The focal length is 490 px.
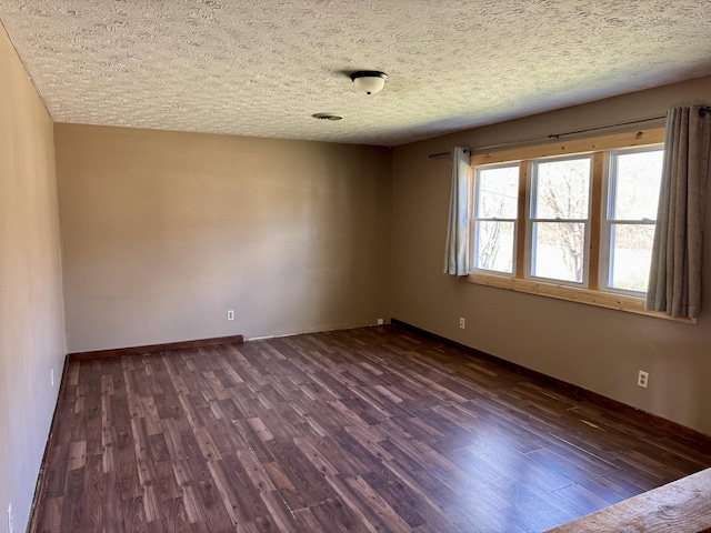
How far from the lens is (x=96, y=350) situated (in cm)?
499

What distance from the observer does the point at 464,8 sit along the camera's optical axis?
2082 millimetres

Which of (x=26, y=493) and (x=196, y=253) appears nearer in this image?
(x=26, y=493)

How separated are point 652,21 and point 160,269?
4.71 m

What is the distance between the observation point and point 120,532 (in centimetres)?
227

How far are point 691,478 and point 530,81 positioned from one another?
2788 millimetres

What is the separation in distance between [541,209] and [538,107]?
0.90m

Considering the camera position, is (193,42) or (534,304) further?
(534,304)

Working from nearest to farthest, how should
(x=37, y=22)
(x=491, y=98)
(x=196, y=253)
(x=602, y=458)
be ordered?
(x=37, y=22) → (x=602, y=458) → (x=491, y=98) → (x=196, y=253)

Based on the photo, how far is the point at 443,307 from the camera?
559 cm

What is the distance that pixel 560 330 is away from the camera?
13.7 feet

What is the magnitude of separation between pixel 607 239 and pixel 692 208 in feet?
2.47

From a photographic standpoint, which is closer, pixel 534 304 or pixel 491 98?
pixel 491 98

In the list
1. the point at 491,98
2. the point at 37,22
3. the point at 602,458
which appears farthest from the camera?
the point at 491,98

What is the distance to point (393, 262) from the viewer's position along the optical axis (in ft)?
21.3

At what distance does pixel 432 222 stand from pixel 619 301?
7.93ft

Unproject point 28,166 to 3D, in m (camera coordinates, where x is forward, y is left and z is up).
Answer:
(2.94, 1.97, 0.60)

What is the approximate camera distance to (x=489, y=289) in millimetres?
4934

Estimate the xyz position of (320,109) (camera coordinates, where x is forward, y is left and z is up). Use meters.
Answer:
(4.11, 0.29, 1.32)

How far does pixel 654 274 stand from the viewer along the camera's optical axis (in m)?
3.27

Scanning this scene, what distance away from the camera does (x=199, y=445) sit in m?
3.13

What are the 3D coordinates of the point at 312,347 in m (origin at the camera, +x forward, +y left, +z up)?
(5.50, 0.48, -0.91)

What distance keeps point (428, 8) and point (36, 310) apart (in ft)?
9.19
